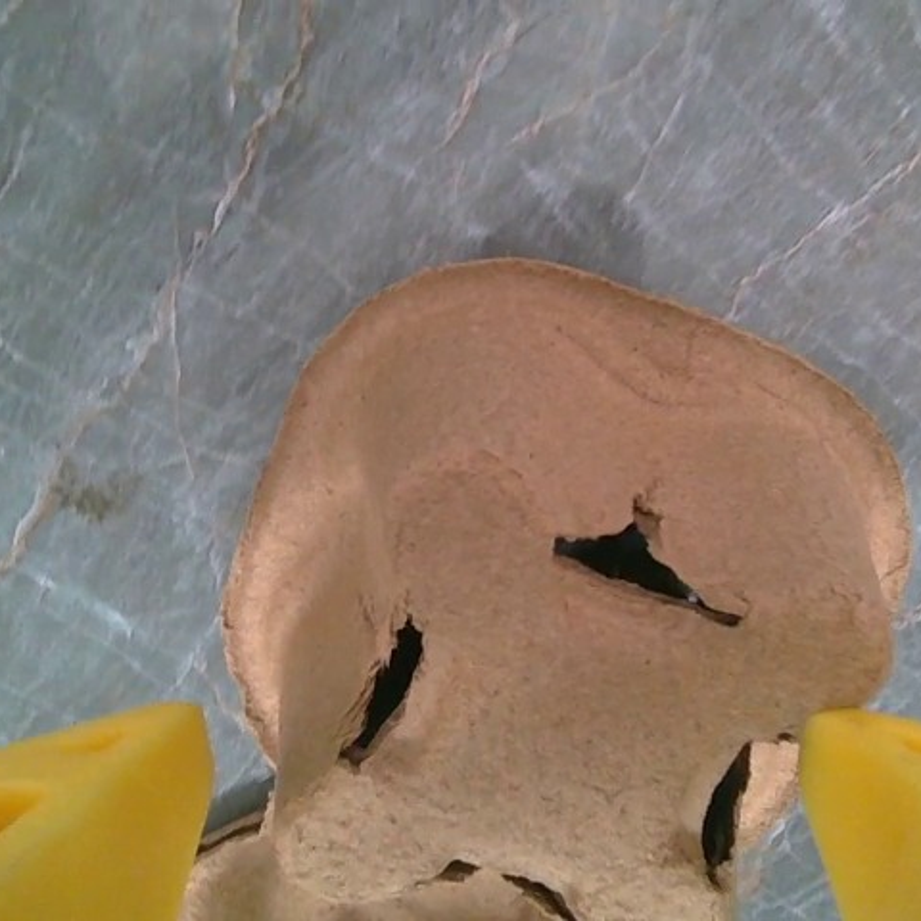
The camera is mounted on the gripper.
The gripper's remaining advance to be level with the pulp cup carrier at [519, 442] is 0.9cm.
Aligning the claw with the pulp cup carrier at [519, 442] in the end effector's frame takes 0.1cm to the right and 3.6cm up.
